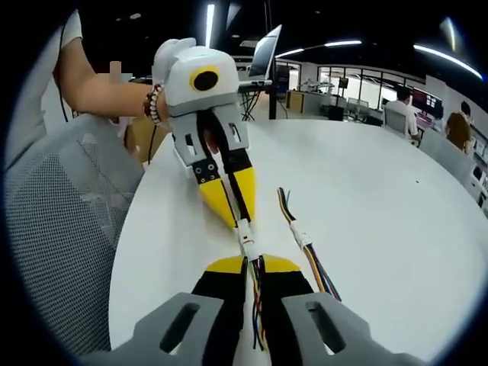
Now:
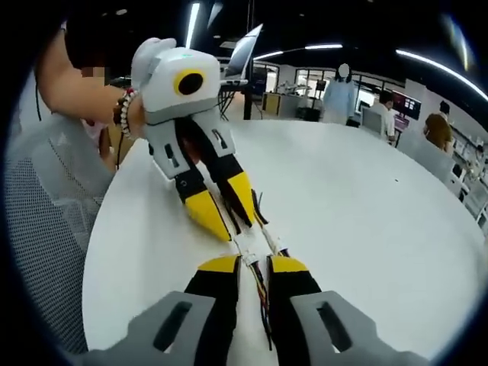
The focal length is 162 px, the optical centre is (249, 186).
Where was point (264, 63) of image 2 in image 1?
[286, 61]
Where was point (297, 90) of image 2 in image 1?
[320, 88]
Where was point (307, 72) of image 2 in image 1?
[329, 69]
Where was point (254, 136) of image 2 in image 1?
[278, 135]
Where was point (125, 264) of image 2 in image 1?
[152, 252]
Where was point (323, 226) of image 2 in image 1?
[341, 223]
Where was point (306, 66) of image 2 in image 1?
[327, 63]
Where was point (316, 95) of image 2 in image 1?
[339, 93]
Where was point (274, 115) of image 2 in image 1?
[298, 113]
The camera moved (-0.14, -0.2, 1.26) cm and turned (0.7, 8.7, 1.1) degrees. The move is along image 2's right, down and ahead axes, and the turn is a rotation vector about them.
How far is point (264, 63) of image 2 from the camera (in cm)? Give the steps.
Same point in image 1: (286, 61)
Lens distortion: too large to triangulate
Estimated depth ≈ 477.3 cm
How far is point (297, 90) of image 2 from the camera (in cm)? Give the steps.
Same point in image 1: (320, 88)
Lens distortion: too large to triangulate
Estimated depth ≈ 464.3 cm
